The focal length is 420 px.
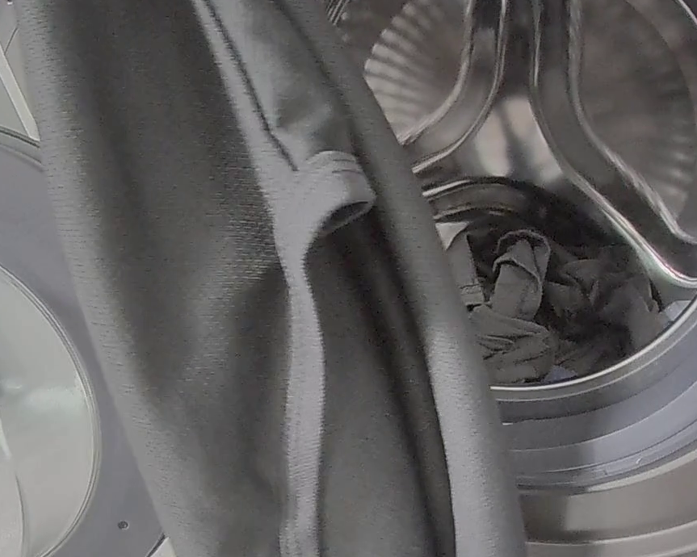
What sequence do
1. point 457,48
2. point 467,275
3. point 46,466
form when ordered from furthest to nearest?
point 457,48 → point 467,275 → point 46,466

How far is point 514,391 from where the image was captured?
0.296 metres

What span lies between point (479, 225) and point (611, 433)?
242mm

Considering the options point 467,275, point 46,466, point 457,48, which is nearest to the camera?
point 46,466

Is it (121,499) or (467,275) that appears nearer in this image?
(121,499)

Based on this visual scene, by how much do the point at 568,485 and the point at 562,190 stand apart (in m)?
0.309

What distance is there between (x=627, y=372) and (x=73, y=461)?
0.386 meters

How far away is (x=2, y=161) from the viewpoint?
0.717ft

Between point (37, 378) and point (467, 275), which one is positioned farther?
point (467, 275)

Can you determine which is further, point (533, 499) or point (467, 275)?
point (467, 275)

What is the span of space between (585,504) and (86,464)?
0.341m

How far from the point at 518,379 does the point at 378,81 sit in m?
0.356

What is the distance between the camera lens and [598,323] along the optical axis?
0.371 m

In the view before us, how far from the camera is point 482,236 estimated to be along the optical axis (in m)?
0.384

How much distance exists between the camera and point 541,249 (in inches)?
13.98

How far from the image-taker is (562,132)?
0.406m

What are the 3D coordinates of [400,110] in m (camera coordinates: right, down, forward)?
(0.062, -0.189, 0.484)

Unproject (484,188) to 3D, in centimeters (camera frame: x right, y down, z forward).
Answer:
(14.7, -10.0, 47.1)

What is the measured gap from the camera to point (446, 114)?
455mm

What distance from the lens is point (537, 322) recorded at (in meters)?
0.342

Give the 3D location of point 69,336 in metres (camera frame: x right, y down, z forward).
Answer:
(-0.188, 0.031, 0.243)

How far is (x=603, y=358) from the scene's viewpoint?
0.343 meters

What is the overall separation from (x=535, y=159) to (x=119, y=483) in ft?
1.594
